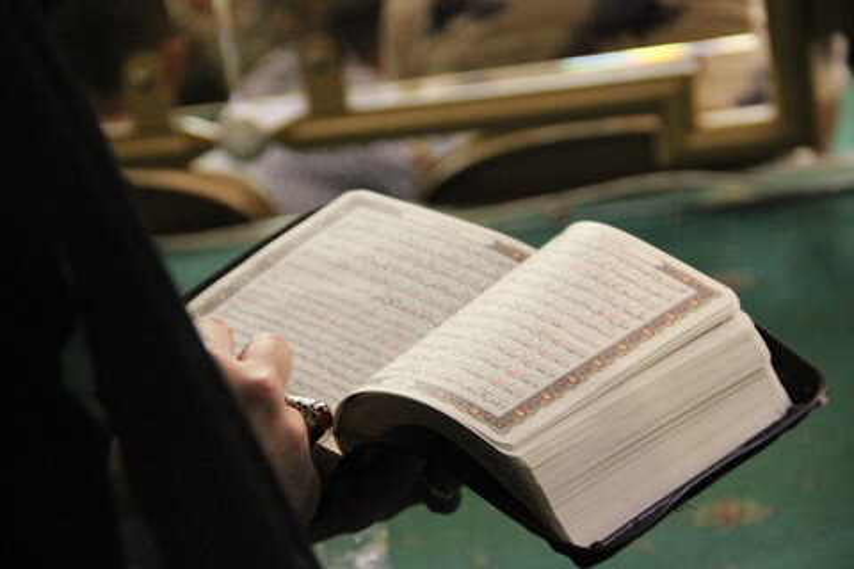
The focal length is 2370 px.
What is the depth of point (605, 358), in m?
0.850
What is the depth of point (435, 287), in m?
0.940
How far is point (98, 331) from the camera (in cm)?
63.7
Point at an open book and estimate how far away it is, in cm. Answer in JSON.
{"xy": [515, 351], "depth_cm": 85.5}
